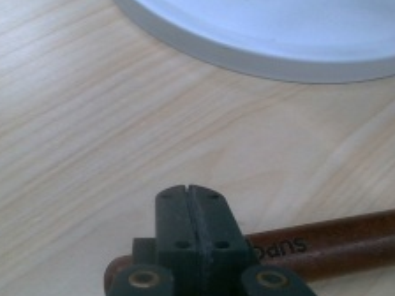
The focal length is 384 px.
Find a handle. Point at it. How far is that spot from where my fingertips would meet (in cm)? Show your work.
Where the fingertips would meet: at (182, 219), depth ≈ 11.4 cm
Handle: at (393, 238), depth ≈ 12.1 cm
Ahead = object depth - fingertip depth = 12.1 - 11.4 = 0.7 cm
Right of the fingertips ≈ 6.8 cm
Down from the fingertips ≈ 0.7 cm
Straight-line distance = sqrt(ahead^2 + right^2 + down^2) = sqrt(0.7^2 + 6.8^2 + 0.7^2) = 6.9 cm
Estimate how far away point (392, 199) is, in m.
0.141
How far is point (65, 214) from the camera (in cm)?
13.9
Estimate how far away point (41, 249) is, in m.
0.133
